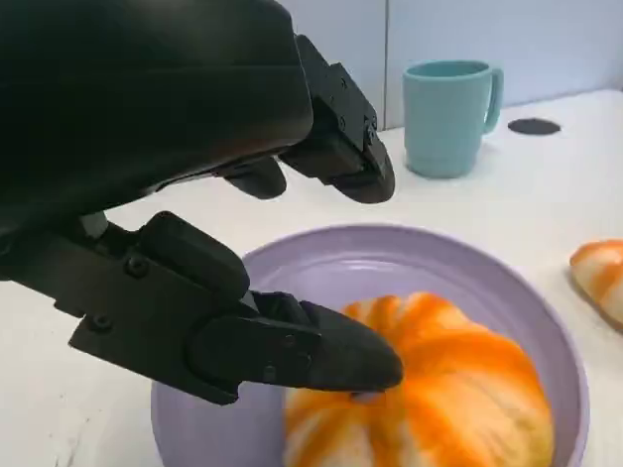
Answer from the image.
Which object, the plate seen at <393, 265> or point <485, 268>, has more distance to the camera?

I think the plate seen at <393, 265>.

